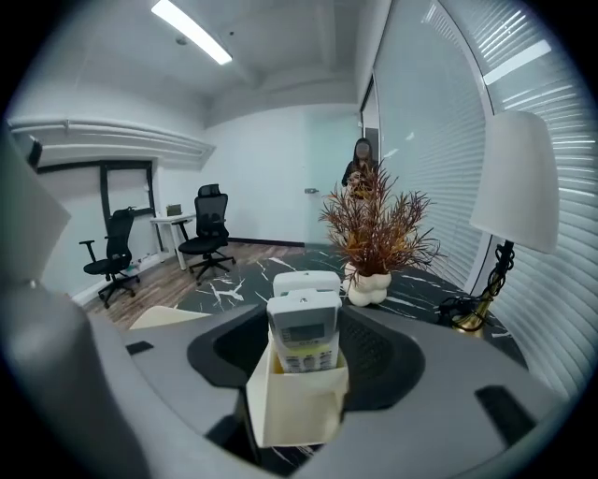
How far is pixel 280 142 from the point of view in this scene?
2126 millimetres

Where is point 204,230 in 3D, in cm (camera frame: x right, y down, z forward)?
(-141.3, -10.6, 177.1)

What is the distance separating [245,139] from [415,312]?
311.4cm

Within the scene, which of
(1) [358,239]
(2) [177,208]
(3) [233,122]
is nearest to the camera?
(1) [358,239]

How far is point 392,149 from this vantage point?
849 mm

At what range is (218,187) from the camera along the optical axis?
1727 mm

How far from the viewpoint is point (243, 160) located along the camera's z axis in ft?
7.680

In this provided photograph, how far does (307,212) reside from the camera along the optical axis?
7.767 ft

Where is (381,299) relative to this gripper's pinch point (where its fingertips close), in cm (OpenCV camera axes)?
(18.5, 8.8, 17.8)

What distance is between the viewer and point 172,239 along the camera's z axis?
6.912 ft

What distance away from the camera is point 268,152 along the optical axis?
221.6 cm

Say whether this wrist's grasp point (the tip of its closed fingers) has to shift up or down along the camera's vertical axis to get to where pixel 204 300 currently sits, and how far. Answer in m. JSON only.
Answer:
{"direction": "down", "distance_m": 0.107}

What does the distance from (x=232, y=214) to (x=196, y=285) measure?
1.676 metres

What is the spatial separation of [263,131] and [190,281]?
2.643 metres

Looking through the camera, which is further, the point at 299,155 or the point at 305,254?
the point at 299,155

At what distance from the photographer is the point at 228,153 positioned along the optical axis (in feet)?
7.737

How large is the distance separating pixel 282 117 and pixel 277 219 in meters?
1.829

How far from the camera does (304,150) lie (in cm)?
209.0

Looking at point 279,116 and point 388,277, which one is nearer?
point 388,277

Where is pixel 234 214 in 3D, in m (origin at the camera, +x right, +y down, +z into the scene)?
(-1.399, -0.478, 2.705)

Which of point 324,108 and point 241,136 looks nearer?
point 324,108

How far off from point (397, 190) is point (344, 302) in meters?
0.906

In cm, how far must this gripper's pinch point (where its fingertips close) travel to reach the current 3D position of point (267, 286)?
29.6

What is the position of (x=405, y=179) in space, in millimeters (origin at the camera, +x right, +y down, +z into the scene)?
(631, -367, 733)

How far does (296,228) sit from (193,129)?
304.6 centimetres

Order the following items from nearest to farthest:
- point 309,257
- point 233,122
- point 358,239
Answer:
point 358,239, point 309,257, point 233,122

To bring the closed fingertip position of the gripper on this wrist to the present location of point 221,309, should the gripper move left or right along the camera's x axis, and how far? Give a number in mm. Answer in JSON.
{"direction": "left", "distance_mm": 184}
